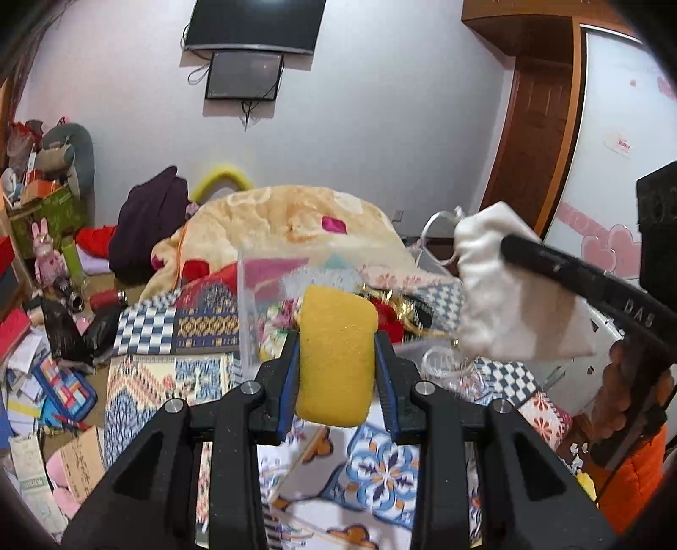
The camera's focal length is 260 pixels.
the point at column 519, row 400 distance from lens: 24.9 cm.
the yellow sponge at column 336, row 355 distance from lens: 10.9 cm.
the point at column 333, row 328 distance from lens: 11.5 cm.
the point at column 227, row 384 distance from lens: 22.4 cm.
the point at column 163, row 380 distance from lens: 20.5 cm.
